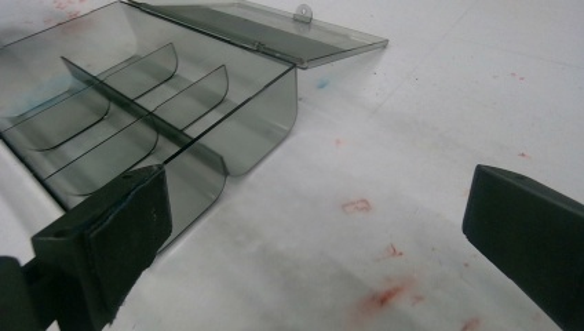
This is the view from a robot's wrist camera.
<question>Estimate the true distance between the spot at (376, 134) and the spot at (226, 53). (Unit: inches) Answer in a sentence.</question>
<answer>Measured point to point, the spot at (376, 134) and the spot at (226, 53) are 4.2 inches apart.</answer>
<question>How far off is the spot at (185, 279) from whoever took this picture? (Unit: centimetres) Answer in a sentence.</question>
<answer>The spot at (185, 279) appears at a camera distance of 13.2 centimetres.</answer>
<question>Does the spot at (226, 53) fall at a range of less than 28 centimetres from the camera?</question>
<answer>yep</answer>
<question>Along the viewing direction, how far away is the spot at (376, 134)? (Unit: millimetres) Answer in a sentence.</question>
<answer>The camera is separated from the spot at (376, 134) by 184 millimetres.</answer>
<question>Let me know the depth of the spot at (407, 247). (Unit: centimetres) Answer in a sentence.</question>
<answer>From the viewpoint of this photo, the spot at (407, 247) is 13.6 centimetres away.</answer>
